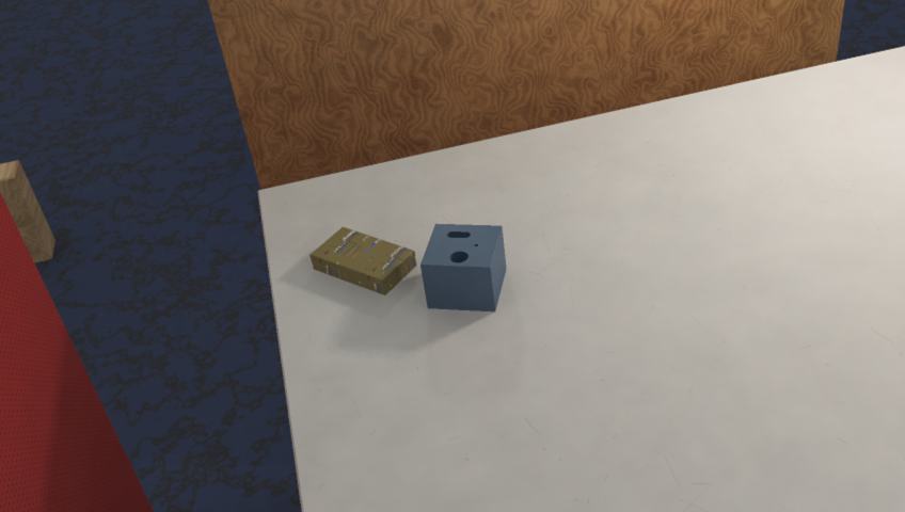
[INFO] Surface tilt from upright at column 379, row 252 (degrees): 90
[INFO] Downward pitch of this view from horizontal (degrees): 37
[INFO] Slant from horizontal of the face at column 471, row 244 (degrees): 1
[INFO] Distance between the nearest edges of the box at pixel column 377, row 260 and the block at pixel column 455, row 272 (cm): 2.9
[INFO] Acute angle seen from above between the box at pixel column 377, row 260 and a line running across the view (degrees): 34
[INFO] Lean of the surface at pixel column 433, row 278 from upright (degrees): 0
